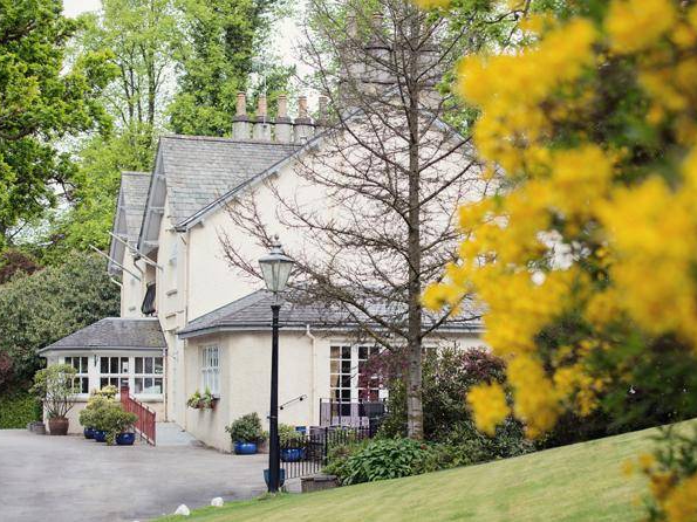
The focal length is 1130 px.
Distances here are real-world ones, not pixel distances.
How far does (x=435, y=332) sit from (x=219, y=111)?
33.0 m

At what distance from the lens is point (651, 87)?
333 centimetres

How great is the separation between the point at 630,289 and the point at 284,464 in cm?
2351

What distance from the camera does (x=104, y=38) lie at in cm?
5388

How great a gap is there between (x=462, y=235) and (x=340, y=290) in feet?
7.67

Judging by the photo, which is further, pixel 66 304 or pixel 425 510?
pixel 66 304

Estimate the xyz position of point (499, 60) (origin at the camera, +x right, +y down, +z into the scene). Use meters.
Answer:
(0.49, -0.65, 3.68)

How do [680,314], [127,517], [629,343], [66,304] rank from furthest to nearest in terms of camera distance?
[66,304] → [127,517] → [629,343] → [680,314]

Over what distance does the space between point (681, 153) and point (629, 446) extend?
11941 millimetres

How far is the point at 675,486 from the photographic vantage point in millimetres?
4429

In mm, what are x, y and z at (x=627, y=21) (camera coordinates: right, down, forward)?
(748, -643, 3033)

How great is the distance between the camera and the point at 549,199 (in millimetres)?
3343

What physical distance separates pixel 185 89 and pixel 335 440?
112 feet

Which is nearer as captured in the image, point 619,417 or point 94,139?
point 619,417

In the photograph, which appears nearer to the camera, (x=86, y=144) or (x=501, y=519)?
(x=501, y=519)

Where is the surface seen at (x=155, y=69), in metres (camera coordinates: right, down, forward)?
(-9.62, -9.53, 56.19)

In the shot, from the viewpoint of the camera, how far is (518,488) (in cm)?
1343

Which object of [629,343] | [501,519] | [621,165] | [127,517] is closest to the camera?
[629,343]

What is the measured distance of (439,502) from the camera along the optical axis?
1380cm

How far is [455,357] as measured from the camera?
23162mm

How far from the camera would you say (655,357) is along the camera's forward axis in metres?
4.03

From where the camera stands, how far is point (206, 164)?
3855cm

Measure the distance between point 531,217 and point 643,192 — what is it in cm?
81
